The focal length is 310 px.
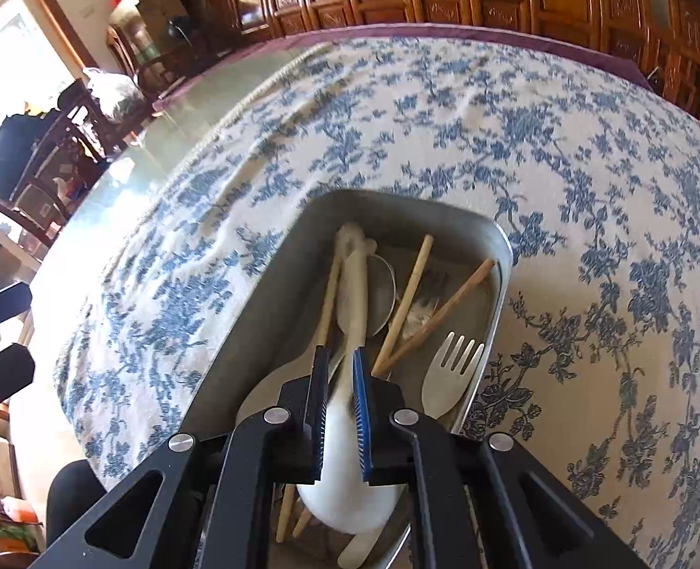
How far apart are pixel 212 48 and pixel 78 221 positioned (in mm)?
1480

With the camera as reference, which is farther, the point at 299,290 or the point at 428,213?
the point at 299,290

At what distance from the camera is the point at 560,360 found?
150 mm

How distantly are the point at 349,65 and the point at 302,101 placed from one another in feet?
0.440

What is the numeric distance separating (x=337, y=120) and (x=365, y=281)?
0.779 feet

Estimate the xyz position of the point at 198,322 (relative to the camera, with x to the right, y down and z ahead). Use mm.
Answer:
(-124, 31, 228)

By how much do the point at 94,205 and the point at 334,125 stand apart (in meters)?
0.514

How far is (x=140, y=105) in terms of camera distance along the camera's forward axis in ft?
3.831

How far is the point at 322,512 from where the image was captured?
11.0 cm

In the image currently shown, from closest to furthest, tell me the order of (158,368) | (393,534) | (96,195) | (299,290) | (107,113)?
1. (393,534)
2. (299,290)
3. (158,368)
4. (96,195)
5. (107,113)

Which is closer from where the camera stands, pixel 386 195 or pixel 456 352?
pixel 456 352

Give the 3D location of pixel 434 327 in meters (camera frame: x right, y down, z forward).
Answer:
(0.047, 0.024, 0.167)

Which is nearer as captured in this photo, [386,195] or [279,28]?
[386,195]

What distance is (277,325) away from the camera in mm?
183

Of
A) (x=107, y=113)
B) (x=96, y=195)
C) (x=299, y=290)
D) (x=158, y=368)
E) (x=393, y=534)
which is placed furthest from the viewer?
(x=107, y=113)

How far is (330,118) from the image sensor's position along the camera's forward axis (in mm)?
330

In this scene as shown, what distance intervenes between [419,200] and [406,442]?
12.9 cm

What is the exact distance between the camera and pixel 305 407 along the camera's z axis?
8.6 centimetres

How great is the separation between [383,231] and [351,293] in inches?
1.89

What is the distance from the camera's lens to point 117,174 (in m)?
0.477

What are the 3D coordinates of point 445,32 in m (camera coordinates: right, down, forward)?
(0.321, -0.821, 0.717)

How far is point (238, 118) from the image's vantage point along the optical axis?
1.330ft

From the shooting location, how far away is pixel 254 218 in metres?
0.270
